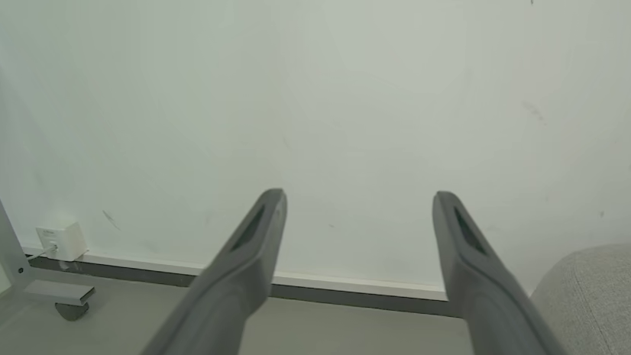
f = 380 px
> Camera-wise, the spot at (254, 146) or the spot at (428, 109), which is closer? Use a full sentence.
Comparing the spot at (254, 146) with the spot at (428, 109), the nearer to the camera is the spot at (428, 109).
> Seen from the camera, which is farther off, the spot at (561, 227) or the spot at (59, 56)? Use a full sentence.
Seen from the camera, of the spot at (561, 227) and the spot at (59, 56) the further one is the spot at (59, 56).
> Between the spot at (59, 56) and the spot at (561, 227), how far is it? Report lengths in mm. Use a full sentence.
distance from the spot at (561, 227) to the spot at (59, 56) is roughly 1005 mm
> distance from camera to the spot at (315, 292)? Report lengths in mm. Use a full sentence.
The spot at (315, 292) lies at roughly 834 mm from the camera.
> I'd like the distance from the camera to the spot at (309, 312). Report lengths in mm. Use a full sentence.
The z-distance from the camera to the spot at (309, 312) is 821 mm.
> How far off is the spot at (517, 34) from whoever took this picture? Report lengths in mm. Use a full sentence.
The camera sees the spot at (517, 34) at a depth of 516 mm.
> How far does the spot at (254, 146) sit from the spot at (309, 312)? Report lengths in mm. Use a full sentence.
The distance of the spot at (309, 312) from the spot at (254, 146) is about 378 mm.
